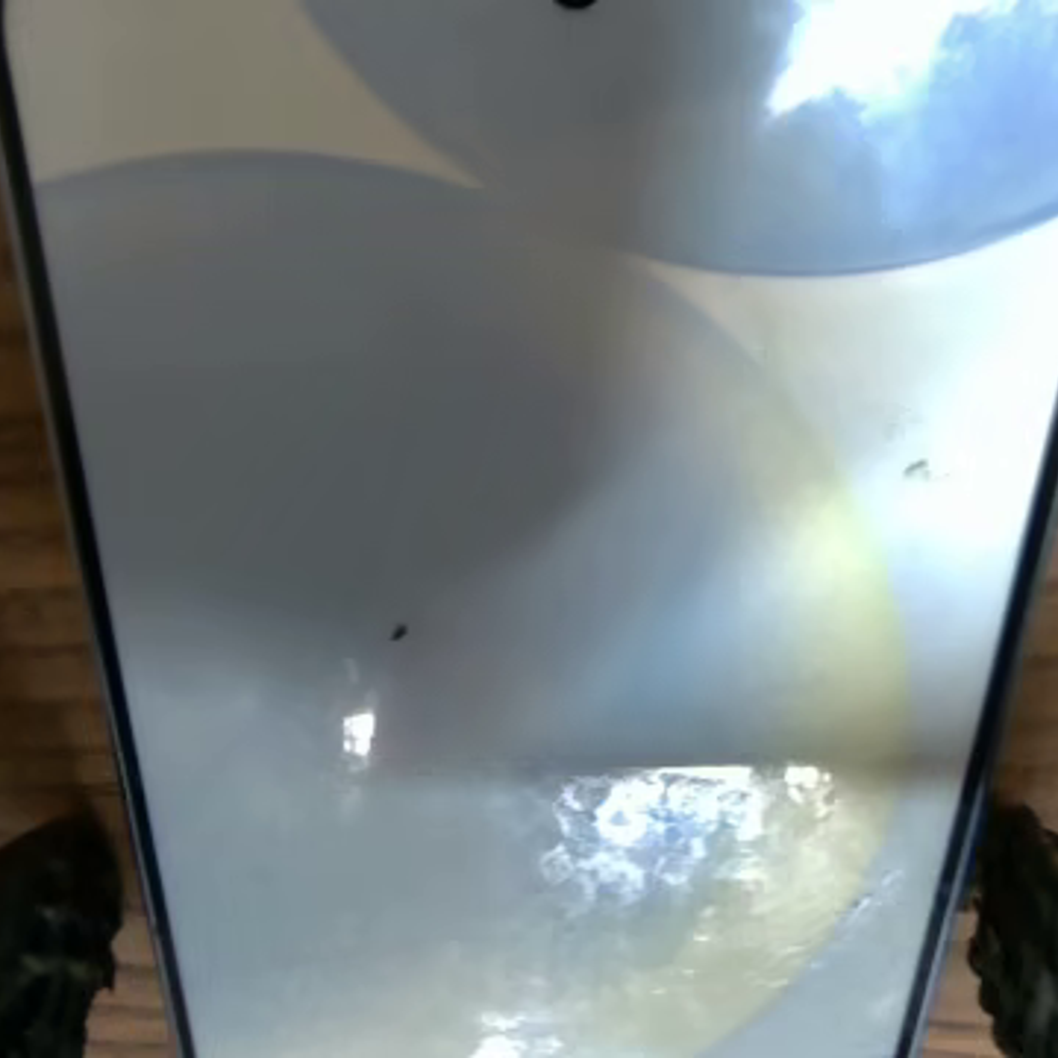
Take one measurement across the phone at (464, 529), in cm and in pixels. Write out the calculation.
Actual size ~ 8.2 cm
Endpoints: (74, 529), (1050, 529)
Apparent size = 1050 - 74 = 976 px
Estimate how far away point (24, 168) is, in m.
0.067
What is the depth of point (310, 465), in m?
0.076
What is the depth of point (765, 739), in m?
0.087
